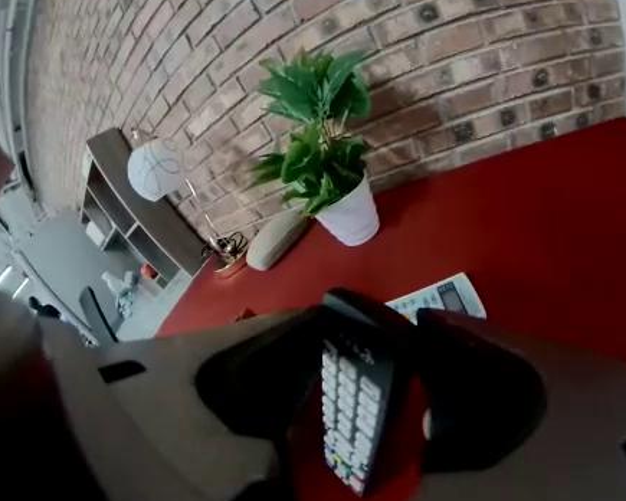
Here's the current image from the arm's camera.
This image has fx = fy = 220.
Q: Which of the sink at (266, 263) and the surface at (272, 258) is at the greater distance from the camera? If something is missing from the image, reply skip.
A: skip
Q: Distance of the surface at (300, 170) from camera < 16 centimetres? Return a boolean.
A: False
Q: Which has the lower depth value, the white remote at (438, 298) or the surface at (307, 275)? If something is missing from the image, reply skip.
A: The white remote at (438, 298), by the look of it.
